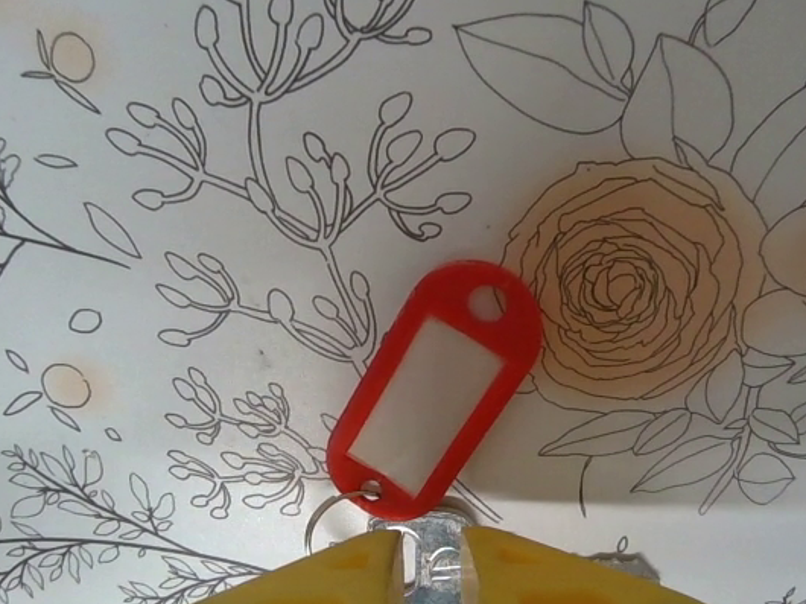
If someone pokes the left side of the printed rose at <627, 291> from the camera's perspective, does it slide farther or closer with respect to the red tag at <429, 391>? farther
Which horizontal direction in the image must a gripper holding the printed rose at <627, 291> go to deliver it to the red tag at <429, 391>, right or left? left
